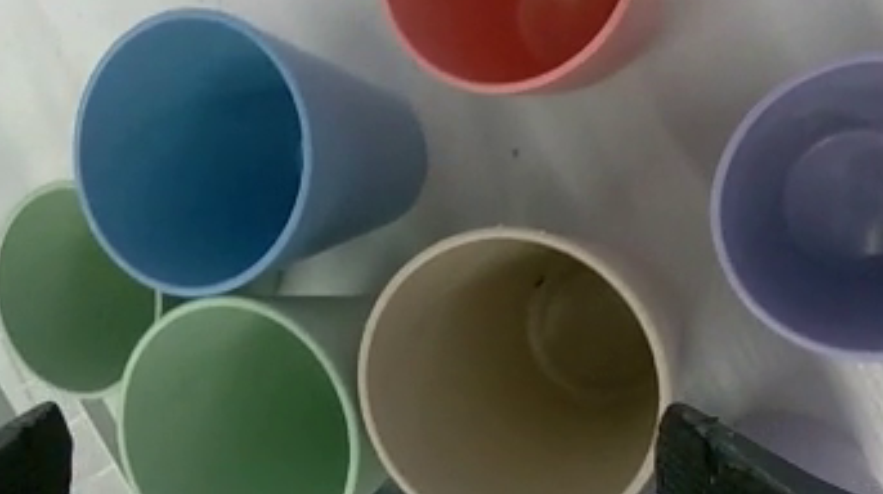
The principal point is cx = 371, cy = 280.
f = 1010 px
camera frame (x right, y down, z forward): where is the green cup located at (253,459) relative to the fingertip point, in centimetres? (-4.1, 4.5, 21.8)
